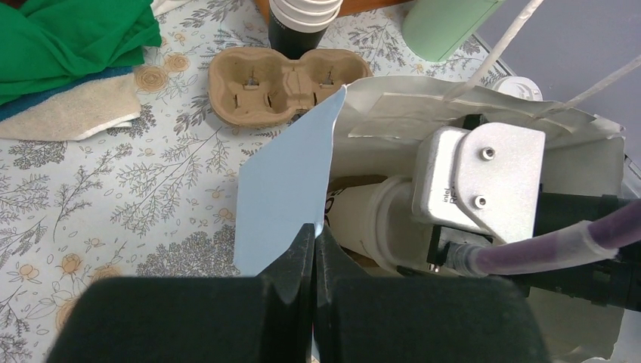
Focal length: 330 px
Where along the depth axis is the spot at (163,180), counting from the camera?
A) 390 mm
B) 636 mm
A
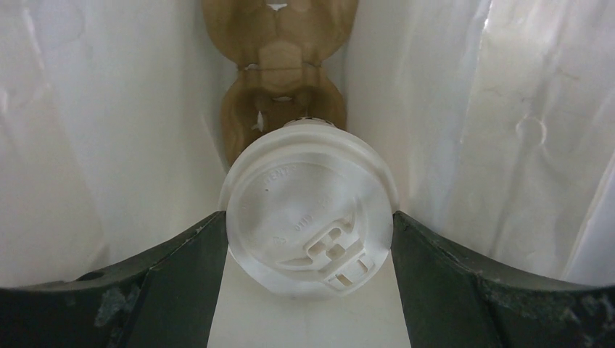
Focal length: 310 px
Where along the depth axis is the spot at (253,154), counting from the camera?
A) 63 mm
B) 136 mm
B
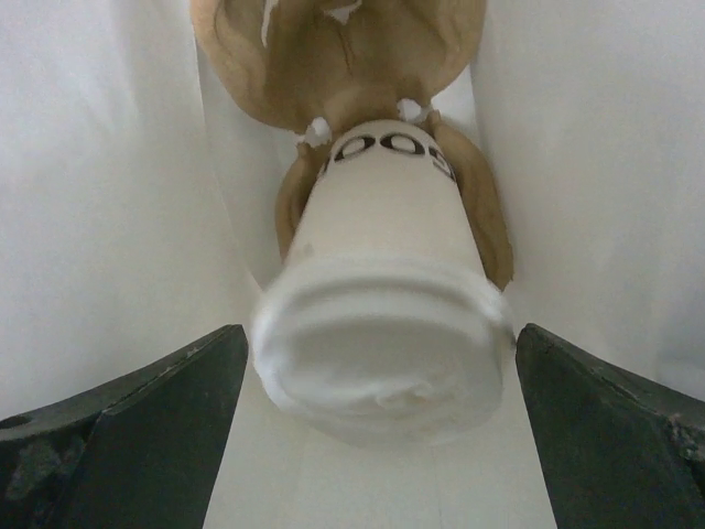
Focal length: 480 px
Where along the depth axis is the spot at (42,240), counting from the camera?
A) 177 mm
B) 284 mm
B
